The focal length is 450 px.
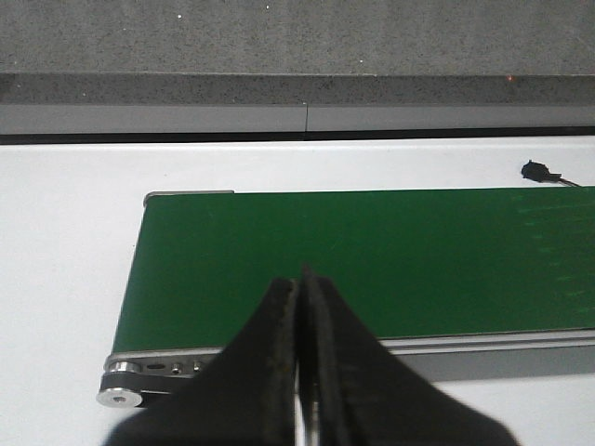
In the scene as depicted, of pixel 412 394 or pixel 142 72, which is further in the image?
pixel 142 72

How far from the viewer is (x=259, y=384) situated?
0.067m

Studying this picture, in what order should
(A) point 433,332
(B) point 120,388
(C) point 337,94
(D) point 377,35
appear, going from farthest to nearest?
(D) point 377,35, (C) point 337,94, (A) point 433,332, (B) point 120,388

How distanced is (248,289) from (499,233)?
0.218 metres

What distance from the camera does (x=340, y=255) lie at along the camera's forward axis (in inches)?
14.49

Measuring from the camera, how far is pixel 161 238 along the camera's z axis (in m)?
0.372

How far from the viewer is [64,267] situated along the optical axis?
42.9cm

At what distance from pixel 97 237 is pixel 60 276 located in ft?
0.169

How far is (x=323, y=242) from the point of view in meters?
0.376

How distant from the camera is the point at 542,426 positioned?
0.343 metres

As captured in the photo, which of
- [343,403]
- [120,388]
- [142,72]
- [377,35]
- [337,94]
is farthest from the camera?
[377,35]

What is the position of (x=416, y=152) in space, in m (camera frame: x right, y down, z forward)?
(0.149, -0.062, 0.575)

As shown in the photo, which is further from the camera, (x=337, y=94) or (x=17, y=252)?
(x=337, y=94)

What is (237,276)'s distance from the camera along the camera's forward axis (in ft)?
1.145

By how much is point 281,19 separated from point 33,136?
0.349m

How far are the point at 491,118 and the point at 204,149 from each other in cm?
37.6

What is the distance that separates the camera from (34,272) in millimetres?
422

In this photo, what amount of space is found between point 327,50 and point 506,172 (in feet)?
0.860

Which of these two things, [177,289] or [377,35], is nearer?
[177,289]

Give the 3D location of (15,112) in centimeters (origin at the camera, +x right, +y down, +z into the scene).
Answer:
(-32.9, -10.4, 53.5)

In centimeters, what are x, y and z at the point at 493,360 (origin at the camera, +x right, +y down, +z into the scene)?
(16.0, 13.0, 37.7)

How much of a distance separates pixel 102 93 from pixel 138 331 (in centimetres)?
31.9

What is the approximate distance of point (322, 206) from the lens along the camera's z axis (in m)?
0.405
